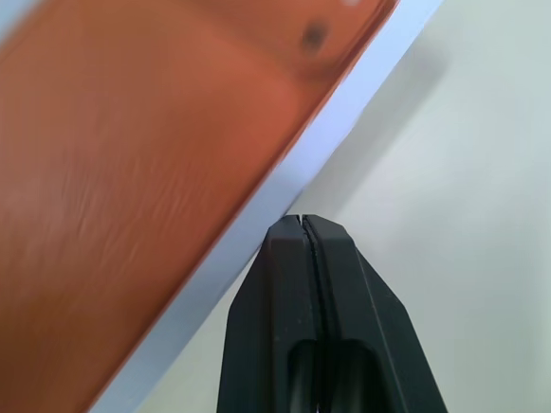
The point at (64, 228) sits 9.2 cm from the camera.
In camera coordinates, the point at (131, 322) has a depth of 9.1 cm.
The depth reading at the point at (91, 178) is 9.4 cm.
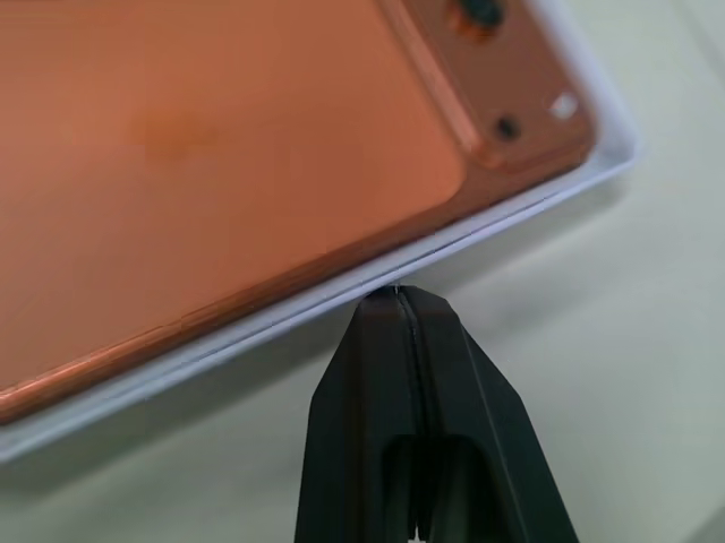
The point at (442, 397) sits 6.2 cm from the camera.
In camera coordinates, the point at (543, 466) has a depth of 5.7 cm.
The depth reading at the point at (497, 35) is 11.0 cm.
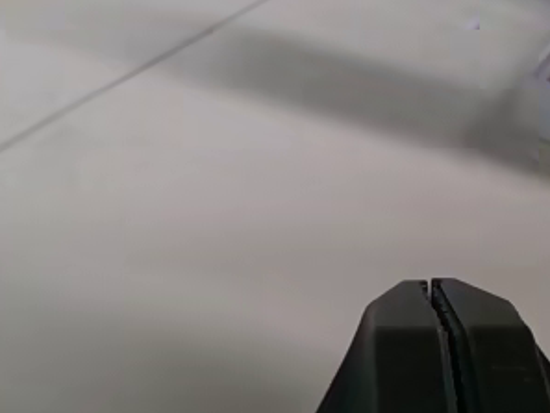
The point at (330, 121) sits 25.5 cm from the camera.
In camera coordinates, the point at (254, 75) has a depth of 27.8 cm.
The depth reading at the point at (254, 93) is 27.0 cm.
